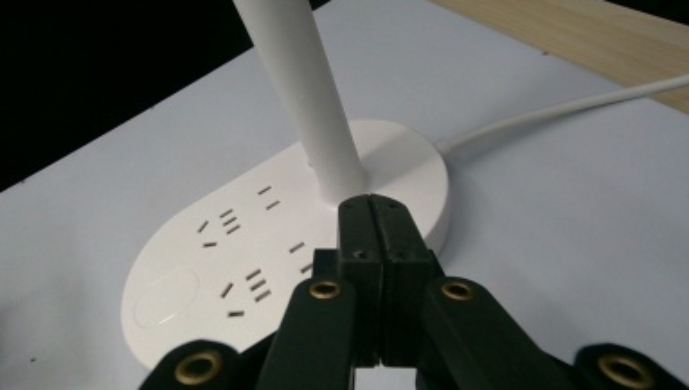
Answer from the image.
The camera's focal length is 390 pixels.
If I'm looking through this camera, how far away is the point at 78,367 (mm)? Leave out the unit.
214

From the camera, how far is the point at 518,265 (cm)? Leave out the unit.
19.0

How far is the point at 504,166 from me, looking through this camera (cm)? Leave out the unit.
22.5

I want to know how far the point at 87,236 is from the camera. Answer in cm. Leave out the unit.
27.6

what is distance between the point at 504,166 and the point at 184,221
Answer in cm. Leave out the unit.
18.4

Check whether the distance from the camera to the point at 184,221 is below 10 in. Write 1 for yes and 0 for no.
1

